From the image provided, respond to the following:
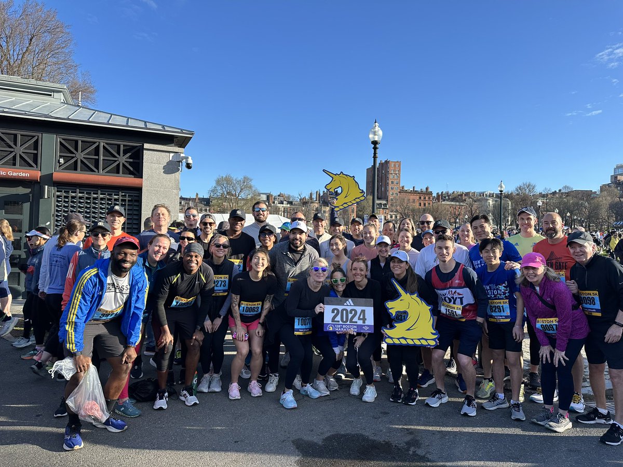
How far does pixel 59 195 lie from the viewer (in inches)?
432

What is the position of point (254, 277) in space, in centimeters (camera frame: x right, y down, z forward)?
(-78, 60, 512)

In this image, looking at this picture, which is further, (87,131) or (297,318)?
(87,131)

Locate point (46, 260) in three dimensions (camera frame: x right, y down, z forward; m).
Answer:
(-4.06, 0.42, 5.74)

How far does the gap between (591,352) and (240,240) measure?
4921 mm

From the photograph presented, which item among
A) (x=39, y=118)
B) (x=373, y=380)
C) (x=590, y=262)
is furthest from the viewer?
(x=39, y=118)

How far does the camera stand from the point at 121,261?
3.89 m

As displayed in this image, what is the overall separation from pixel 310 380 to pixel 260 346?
3.31ft

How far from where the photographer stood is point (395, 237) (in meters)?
7.88

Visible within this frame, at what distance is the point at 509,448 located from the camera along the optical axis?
3773mm

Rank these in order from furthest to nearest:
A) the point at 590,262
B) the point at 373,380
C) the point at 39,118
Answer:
the point at 39,118, the point at 373,380, the point at 590,262

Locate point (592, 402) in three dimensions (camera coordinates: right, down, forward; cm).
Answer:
(366, 220, 487)

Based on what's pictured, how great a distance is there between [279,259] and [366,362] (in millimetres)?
1902

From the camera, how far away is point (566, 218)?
76.6 meters

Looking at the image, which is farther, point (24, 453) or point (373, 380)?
point (373, 380)

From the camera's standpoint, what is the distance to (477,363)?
605 cm

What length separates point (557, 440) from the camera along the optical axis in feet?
12.9

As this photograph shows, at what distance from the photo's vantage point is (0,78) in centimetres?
1402

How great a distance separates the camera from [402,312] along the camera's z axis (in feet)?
16.2

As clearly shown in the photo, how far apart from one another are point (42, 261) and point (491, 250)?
21.9ft

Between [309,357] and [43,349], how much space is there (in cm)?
402

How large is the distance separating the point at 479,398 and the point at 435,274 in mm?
1769

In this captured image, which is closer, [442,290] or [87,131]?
[442,290]
